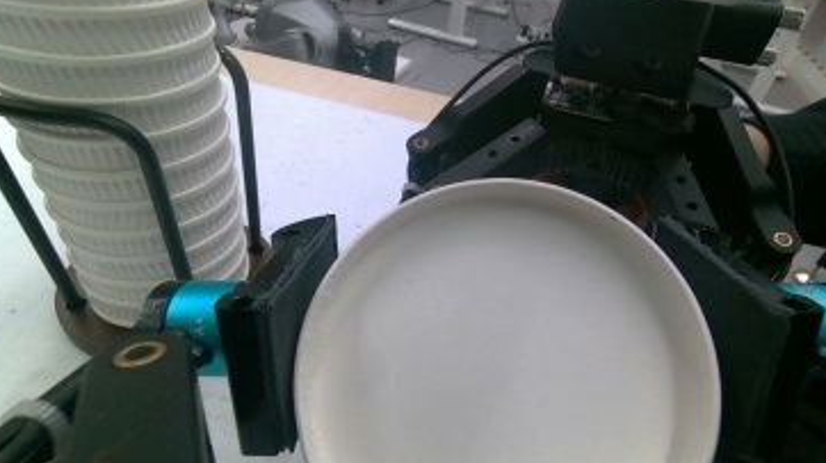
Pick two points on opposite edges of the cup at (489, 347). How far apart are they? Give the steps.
Physical size ≈ 6.3 cm
Edges: (300, 347), (713, 347)
Size in the image = 713 - 300 = 413 px
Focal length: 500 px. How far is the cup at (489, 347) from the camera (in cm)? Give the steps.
Depth = focal length * physical size / size in the image = 500 * 6.3 / 413 = 7.6 cm
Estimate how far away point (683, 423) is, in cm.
7.0
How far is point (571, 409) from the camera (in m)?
0.073
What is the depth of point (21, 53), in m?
0.155
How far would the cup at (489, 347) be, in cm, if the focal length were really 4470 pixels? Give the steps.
Depth = focal length * physical size / size in the image = 4470 * 6.3 / 413 = 68.2 cm
